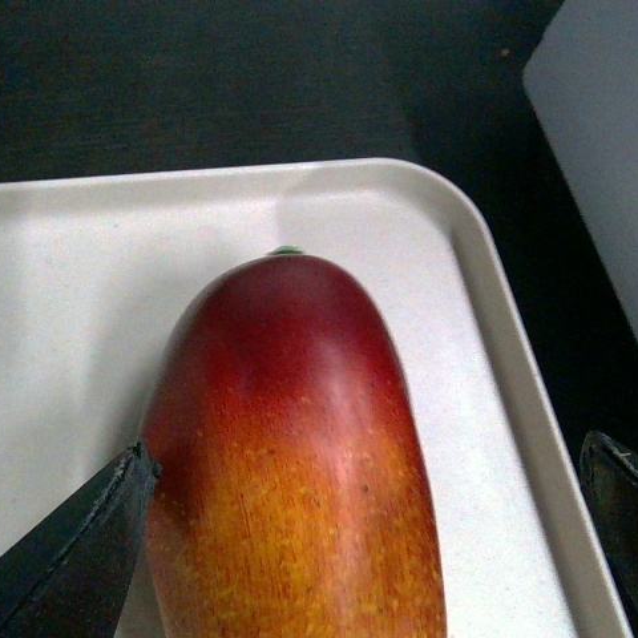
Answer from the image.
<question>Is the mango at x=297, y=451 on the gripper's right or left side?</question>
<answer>Left.</answer>
